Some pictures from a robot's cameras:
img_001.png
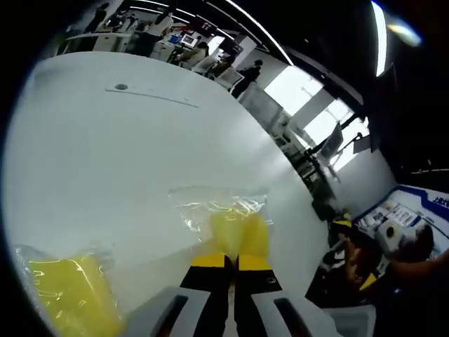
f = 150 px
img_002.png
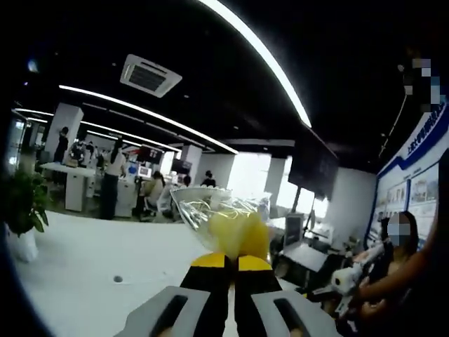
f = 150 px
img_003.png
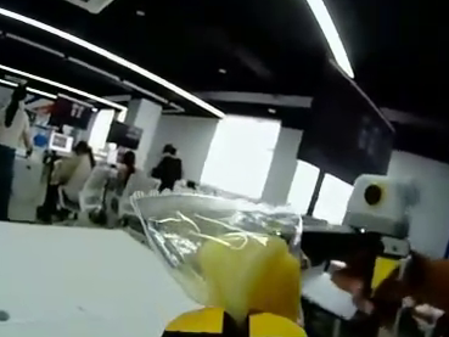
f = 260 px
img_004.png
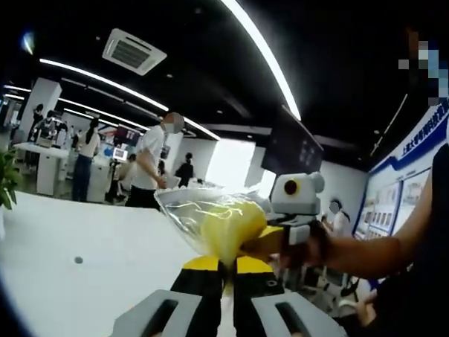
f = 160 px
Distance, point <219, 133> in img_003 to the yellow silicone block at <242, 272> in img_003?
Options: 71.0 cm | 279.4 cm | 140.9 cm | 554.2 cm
554.2 cm
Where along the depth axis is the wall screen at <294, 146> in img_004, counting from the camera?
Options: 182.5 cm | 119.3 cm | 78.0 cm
78.0 cm
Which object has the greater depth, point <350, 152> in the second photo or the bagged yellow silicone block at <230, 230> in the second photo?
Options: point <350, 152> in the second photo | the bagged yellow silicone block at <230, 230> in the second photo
point <350, 152> in the second photo
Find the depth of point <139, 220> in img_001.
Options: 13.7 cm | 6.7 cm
13.7 cm
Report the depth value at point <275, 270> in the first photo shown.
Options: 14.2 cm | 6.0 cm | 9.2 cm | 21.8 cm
21.8 cm
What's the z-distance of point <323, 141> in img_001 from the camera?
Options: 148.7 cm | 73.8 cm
73.8 cm
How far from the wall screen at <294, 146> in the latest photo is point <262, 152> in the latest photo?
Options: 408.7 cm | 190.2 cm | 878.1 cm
408.7 cm
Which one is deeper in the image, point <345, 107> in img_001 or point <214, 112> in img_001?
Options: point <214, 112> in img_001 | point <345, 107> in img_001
point <345, 107> in img_001
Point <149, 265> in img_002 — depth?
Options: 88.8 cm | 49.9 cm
49.9 cm
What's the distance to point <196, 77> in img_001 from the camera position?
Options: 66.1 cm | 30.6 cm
66.1 cm
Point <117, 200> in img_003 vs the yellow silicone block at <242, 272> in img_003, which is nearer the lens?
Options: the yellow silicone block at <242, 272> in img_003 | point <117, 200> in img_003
the yellow silicone block at <242, 272> in img_003
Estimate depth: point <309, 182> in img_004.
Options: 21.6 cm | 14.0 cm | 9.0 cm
21.6 cm
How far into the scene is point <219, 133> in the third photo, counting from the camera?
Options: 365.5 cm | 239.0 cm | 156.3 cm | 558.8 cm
558.8 cm
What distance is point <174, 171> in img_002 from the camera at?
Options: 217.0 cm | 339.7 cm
339.7 cm
